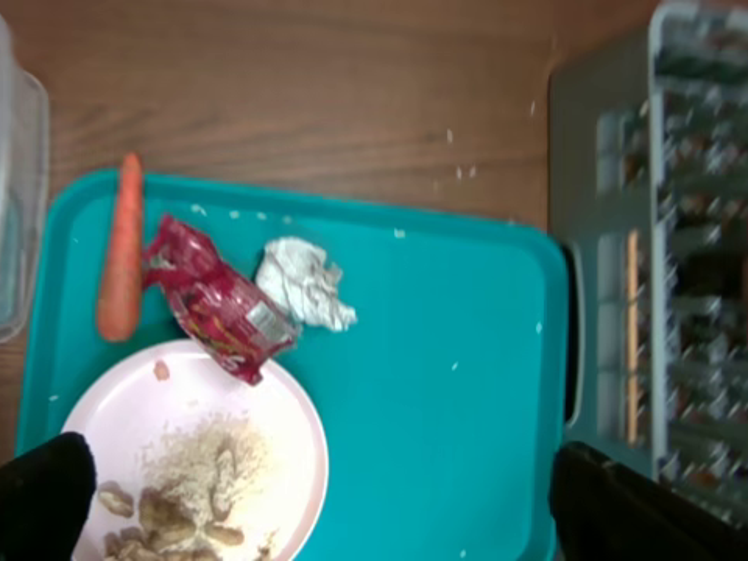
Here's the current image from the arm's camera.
**Question:** What is the separation between the fingertips and the red wrapper?
(A) 18.7 inches
(B) 32.6 inches
(C) 6.2 inches
(D) 10.7 inches
**Answer:** (D)

**Question:** Which way is the white tissue from the fingertips, left or right, and how far?
**Answer:** Left: 0.7 inches.

**Question:** Does the plate seen at (x=137, y=407) sit on the left-hand side of the gripper in this picture?
(A) No
(B) Yes
**Answer:** (B)

**Question:** How far should I advance the hand so its fingertips are level with the plate seen at (x=137, y=407)?
(A) 18.0 inches
(B) 1.7 inches
(C) 3.8 inches
(D) 8.2 inches
**Answer:** (D)

